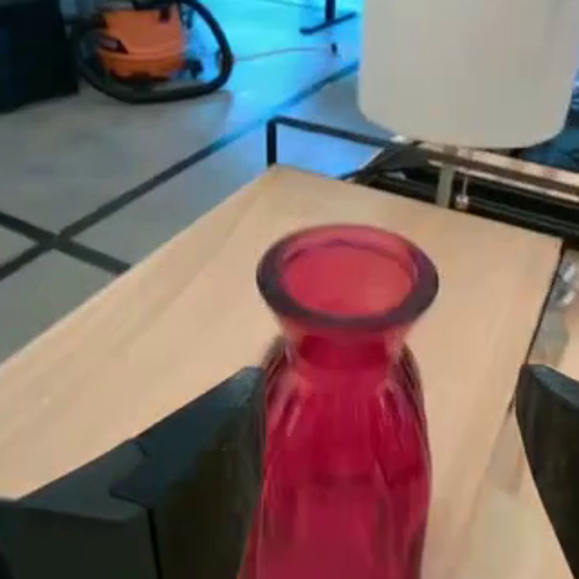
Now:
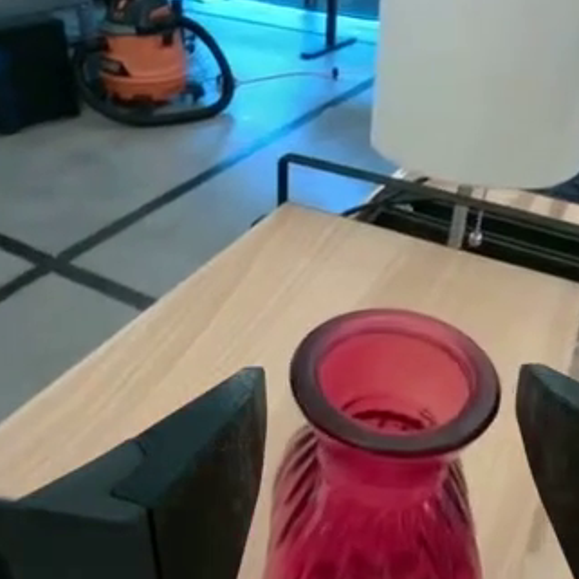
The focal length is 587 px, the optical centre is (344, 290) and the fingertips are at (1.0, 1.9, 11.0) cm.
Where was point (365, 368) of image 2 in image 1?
[324, 277]
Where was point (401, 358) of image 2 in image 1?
[355, 267]
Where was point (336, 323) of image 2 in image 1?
[297, 236]
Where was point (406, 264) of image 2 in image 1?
[390, 220]
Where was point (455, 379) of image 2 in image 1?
[401, 280]
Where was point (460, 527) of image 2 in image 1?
[414, 422]
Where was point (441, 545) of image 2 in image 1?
[394, 436]
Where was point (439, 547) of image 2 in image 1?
[392, 438]
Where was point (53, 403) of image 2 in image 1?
[34, 360]
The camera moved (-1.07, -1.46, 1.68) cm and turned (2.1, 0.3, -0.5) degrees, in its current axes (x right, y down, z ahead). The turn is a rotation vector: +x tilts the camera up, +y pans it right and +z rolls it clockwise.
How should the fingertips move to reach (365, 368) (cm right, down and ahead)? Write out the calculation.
Same point in image 1: (324, 277)
Lens distortion: small
Corrected for the turn = (324, 277) rotated by (-2.1, -0.3, 0.5) degrees = (321, 298)
Parallax in y = 298 − 368 = -70 px
Pixels from centre = 298 − 290 = 8 px
Depth = (focal length × move down − pixels from centre × move ahead) / parallax = (587 × (-1.46) − 8 × 1.68) / (-70) = (-857.02 − 13.44) / (-70) = -870.46 / (-70) = 12.4 cm
Right of the camera = (x − centre x) × depth / focal length = (365 − 344) × 12.4 / 587 = 0.4 cm
Down from the camera = (y − centre y) × depth / focal length = (368 − 290) × 12.4 / 587 = 1.6 cm
From the fingertips = (right, down, depth) − fingertips = (0.4, 1.6, 12.4) − (1.0, 1.9, 11.0) = (-0.6, -0.3, 1.4) cm
Between the fingers? maybe
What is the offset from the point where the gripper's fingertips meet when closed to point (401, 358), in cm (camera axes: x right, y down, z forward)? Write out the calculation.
Same point in image 1: (355, 267)
Lens distortion: small
Corrected for the turn = (355, 267) rotated by (-2.1, -0.3, 0.5) degrees = (352, 289)
Parallax in y = 289 − 358 = -69 px
Pixels from centre = 289 − 290 = -1 px
Depth = (focal length × move down − pixels from centre × move ahead) / parallax = (587 × (-1.46) − (-1) × 1.68) / (-69) = (-857.02 − (-1.68)) / (-69) = -855.34 / (-69) = 12.4 cm
Right of the camera = (x − centre x) × depth / focal length = (401 − 344) × 12.4 / 587 = 1.2 cm
Down from the camera = (y − centre y) × depth / focal length = (358 − 290) × 12.4 / 587 = 1.4 cm
From the fingertips = (right, down, depth) − fingertips = (1.2, 1.4, 12.4) − (1.0, 1.9, 11.0) = (0.2, -0.5, 1.4) cm
Between the fingers? no
